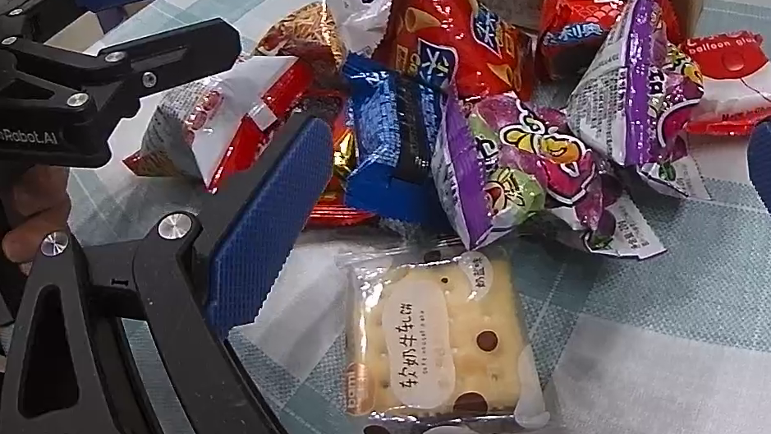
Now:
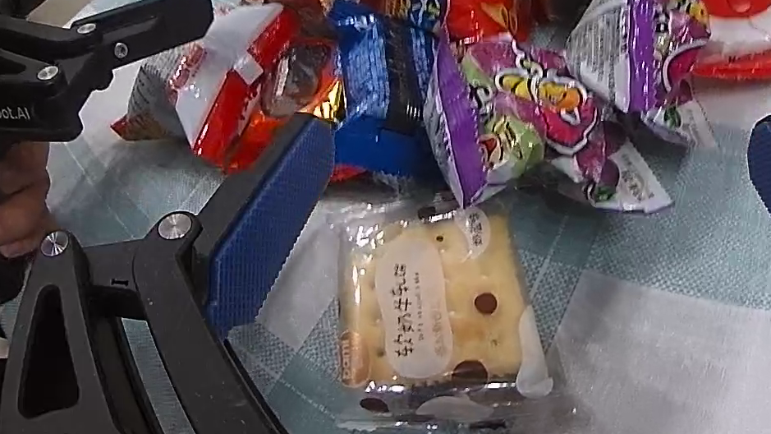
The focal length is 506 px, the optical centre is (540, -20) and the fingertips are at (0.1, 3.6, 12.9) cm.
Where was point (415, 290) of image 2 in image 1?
[420, 327]
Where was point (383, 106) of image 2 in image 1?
[393, 156]
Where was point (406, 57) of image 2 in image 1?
[415, 111]
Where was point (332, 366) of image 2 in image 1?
[337, 397]
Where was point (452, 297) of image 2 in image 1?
[455, 335]
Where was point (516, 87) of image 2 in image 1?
[520, 141]
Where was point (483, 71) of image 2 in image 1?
[488, 127]
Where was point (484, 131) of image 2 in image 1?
[489, 180]
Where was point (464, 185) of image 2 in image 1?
[470, 229]
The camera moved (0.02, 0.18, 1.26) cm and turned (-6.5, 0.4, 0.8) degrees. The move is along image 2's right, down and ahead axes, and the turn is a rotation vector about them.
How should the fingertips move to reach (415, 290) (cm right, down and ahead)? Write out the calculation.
Match in image 1: (420, 327)
Lens distortion: too large to triangulate
Depth by eye: about 13.0 cm
Right of the camera: about -3.8 cm
Down from the camera: about 9.5 cm
Offset = (right, down, depth) - fingertips = (-3.8, 9.5, 13.0) - (0.1, 3.6, 12.9) = (-3.9, 5.9, 0.1) cm
If I closed now, would that point be between the fingertips? no
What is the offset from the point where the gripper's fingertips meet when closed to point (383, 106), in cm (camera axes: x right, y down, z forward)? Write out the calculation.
Match in image 1: (393, 156)
Lens distortion: too large to triangulate
Depth by eye: about 16.2 cm
Right of the camera: about -5.4 cm
Down from the camera: about 4.3 cm
Offset = (right, down, depth) - fingertips = (-5.4, 4.3, 16.2) - (0.1, 3.6, 12.9) = (-5.5, 0.7, 3.3) cm
If I closed now, would that point be between the fingertips? no
